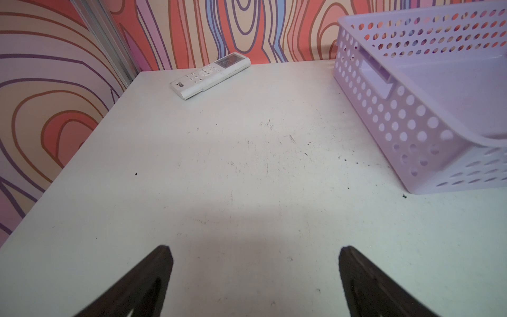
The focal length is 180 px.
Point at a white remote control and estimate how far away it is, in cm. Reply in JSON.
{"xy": [211, 74], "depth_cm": 33.4}
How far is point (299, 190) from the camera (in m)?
0.194
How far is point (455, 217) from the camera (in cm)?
16.5
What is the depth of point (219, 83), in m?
0.344
